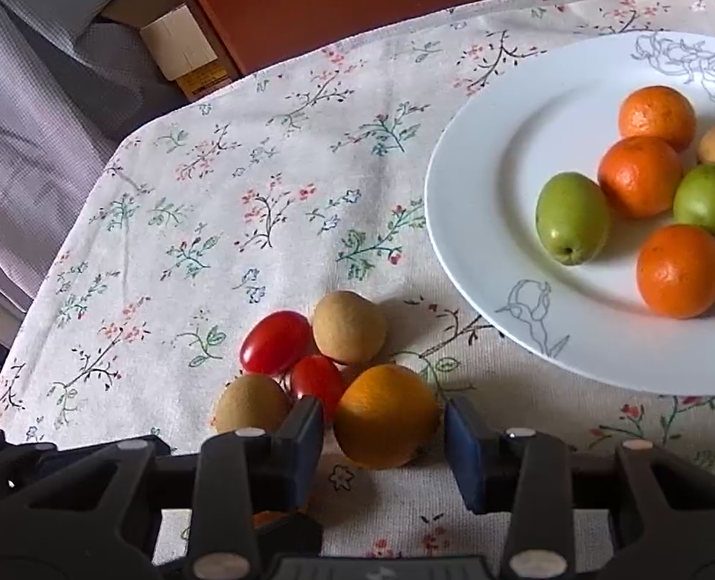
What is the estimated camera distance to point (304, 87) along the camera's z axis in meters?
0.352

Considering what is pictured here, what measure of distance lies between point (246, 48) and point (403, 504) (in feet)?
1.095

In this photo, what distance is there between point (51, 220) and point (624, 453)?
2.117 feet

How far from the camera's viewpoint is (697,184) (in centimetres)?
14.9

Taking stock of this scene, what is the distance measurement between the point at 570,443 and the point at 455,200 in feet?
0.351

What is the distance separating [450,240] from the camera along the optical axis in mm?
197

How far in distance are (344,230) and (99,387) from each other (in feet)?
0.488

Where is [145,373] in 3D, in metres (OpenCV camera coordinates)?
(-0.102, 0.040, 0.244)

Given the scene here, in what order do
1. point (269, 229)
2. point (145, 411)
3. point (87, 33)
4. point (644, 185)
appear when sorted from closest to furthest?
point (644, 185) → point (145, 411) → point (269, 229) → point (87, 33)

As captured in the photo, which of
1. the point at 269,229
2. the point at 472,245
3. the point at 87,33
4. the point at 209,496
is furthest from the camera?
the point at 87,33

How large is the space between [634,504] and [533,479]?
0.017 metres

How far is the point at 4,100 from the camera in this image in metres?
0.459

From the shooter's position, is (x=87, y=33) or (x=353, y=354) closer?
(x=353, y=354)

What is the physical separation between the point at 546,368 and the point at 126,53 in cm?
53.0

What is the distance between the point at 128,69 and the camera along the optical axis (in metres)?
0.505

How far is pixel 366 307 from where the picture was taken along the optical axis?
191mm

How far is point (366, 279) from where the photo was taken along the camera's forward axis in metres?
0.224

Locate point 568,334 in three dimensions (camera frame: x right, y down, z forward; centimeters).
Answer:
(6.5, 1.4, 15.7)

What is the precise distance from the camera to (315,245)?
0.245 m

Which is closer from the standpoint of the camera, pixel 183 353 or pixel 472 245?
pixel 472 245

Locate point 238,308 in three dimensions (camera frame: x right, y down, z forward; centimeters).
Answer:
(-5.5, 0.9, 24.5)

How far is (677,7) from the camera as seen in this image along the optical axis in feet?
0.825

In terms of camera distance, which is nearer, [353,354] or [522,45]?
[353,354]
